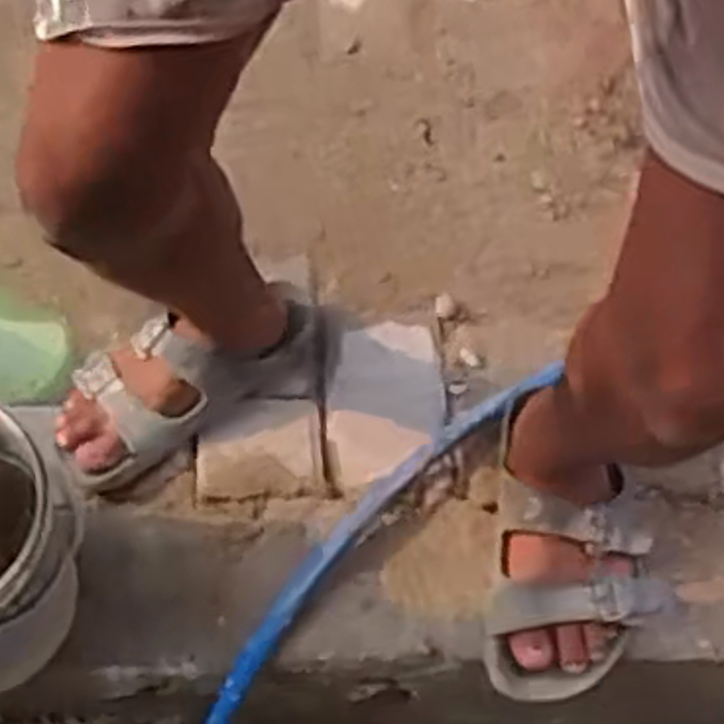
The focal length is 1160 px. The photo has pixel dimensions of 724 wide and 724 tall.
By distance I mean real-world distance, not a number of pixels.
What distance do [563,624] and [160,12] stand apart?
1.723 ft

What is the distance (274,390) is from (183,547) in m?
0.169

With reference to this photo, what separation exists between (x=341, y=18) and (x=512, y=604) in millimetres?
608

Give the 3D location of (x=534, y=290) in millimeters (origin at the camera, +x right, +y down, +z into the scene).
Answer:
(151, -59, 1111)

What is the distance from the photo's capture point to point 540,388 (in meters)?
0.960

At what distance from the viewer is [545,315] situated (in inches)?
43.24

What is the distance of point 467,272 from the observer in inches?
43.62

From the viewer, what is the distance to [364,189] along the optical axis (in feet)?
3.710

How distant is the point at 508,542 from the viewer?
877mm

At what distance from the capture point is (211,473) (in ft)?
3.097

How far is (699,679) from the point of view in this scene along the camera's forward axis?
898 mm

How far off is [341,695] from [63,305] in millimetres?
418

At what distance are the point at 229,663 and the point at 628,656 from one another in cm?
29.9

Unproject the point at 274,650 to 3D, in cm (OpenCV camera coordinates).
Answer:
(-6.6, 22.0, 86.9)

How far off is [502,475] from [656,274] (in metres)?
0.431

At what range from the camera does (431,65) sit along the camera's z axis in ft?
3.904

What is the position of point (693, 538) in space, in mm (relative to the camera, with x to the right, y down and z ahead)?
(255, 141, 938)

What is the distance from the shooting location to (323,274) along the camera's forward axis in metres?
1.081
